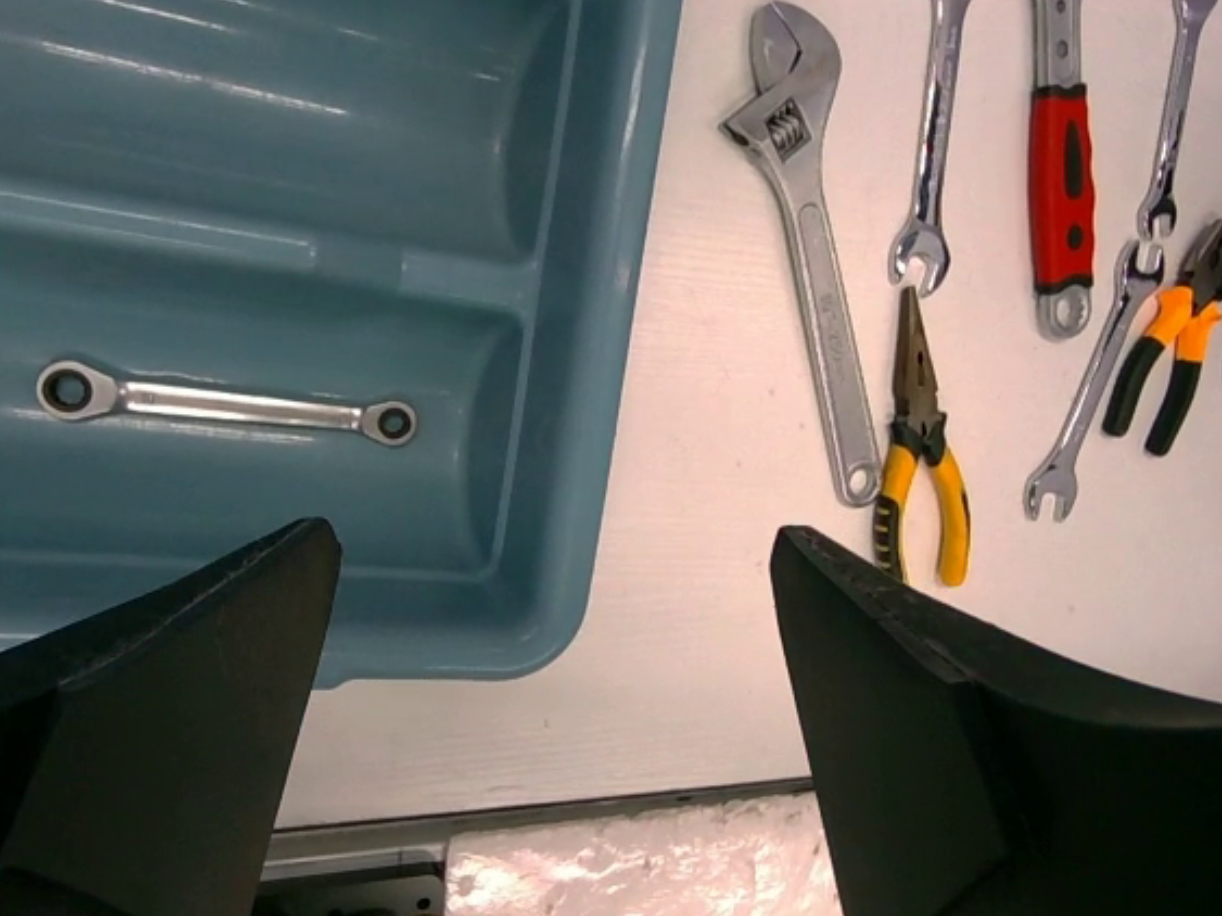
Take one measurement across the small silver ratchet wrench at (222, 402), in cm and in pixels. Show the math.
True size ≈ 13.7 cm
Edges: (37, 388), (415, 418)
Size in the image = √((415 − 37)² + (418 − 388)²) = 379 px
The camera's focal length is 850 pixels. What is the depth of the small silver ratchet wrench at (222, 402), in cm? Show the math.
Depth = focal length × true size ÷ size in the image = 850 × 13.7 ÷ 379 = 30.7 cm
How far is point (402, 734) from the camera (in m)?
0.38
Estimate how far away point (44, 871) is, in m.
0.07
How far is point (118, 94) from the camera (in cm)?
30.1
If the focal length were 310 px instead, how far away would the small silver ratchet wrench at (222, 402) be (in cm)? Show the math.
Depth = focal length × true size ÷ size in the image = 310 × 13.7 ÷ 379 = 11.2 cm
